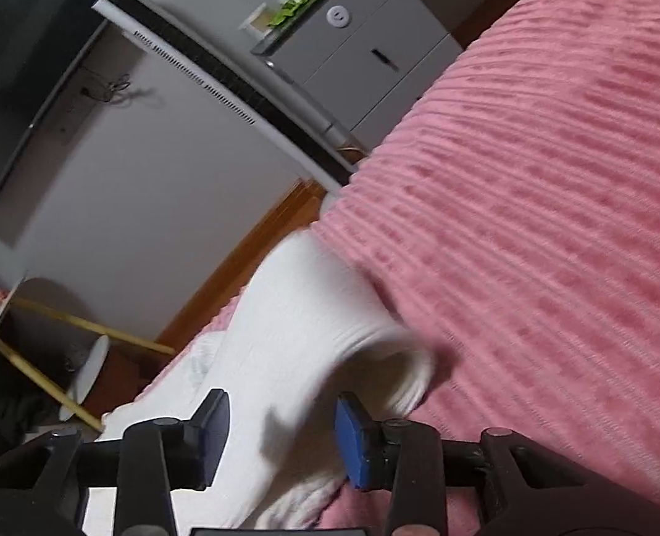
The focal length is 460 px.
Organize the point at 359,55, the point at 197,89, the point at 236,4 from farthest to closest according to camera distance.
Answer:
the point at 197,89 → the point at 236,4 → the point at 359,55

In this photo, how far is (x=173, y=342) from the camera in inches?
69.98

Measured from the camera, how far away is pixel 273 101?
1.240 meters

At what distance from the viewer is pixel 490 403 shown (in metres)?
0.134

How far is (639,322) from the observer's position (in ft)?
0.367

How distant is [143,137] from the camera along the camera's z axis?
145.3 centimetres

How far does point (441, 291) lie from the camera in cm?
18.7

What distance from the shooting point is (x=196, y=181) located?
1570mm

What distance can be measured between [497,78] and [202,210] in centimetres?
148.6

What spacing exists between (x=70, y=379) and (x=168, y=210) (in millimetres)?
787

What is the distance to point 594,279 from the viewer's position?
0.133 m

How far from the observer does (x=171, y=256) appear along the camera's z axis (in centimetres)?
166.4

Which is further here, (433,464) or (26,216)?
(26,216)

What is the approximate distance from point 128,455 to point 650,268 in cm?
14.8

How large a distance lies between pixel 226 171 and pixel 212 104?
0.247 m

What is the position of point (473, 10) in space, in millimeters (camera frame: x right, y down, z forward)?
(544, -945, 1445)

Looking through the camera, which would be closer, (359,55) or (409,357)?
(409,357)

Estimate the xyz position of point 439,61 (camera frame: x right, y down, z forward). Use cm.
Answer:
(30.0, -54.8, 111.4)

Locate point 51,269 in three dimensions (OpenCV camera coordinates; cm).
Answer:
(-107.4, -0.9, 155.6)

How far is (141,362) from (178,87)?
3.654 ft

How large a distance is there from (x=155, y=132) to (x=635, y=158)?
5.094 feet

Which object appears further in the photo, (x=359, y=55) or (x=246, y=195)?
(x=246, y=195)

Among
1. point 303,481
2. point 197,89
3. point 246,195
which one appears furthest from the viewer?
point 246,195
